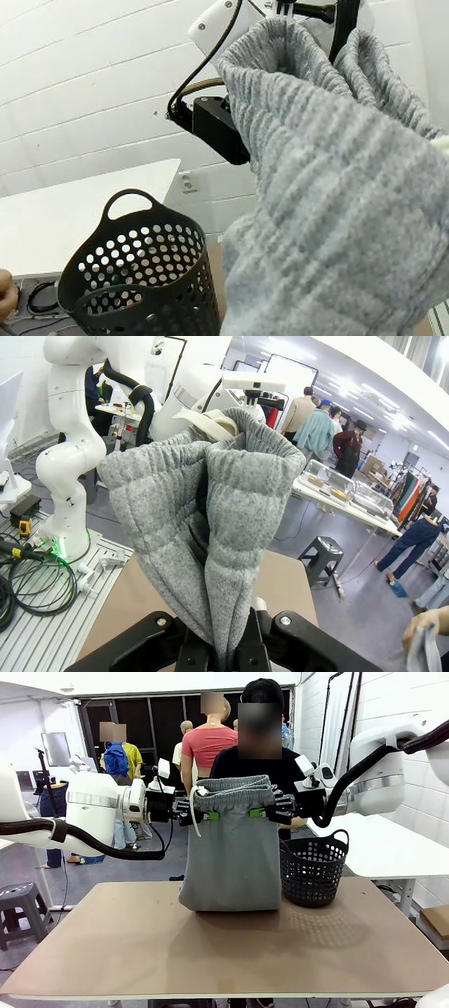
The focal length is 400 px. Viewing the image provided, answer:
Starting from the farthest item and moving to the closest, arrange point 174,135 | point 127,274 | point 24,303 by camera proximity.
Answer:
point 24,303 > point 174,135 > point 127,274

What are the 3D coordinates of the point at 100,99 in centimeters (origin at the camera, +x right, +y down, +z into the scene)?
(-58.0, -33.0, 181.9)

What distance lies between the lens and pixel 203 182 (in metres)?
1.930

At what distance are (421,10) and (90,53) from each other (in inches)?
58.23

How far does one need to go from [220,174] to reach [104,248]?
127.7 centimetres

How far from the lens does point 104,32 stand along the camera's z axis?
169.0cm

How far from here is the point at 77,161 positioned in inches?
77.73

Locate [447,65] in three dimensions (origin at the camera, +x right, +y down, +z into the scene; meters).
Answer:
(0.994, -0.469, 1.569)

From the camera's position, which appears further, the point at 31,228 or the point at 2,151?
the point at 2,151

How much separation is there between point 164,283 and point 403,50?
4.789 ft

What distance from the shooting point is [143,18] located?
5.434 feet

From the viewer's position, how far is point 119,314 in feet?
1.541

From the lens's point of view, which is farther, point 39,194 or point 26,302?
point 26,302

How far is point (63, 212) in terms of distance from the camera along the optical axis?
4.140 ft

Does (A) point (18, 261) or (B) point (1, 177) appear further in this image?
(B) point (1, 177)

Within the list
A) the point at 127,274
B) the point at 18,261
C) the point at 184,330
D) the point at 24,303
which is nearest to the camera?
the point at 184,330

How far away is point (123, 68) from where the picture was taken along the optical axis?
1.749m

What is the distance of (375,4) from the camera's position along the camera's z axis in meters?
1.547

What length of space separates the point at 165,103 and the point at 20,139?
848 mm

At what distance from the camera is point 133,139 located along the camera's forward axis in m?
1.881

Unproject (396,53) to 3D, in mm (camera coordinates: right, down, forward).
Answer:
(751, -504, 1605)

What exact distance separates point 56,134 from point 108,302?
149.0cm

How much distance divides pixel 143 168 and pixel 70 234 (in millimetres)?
395
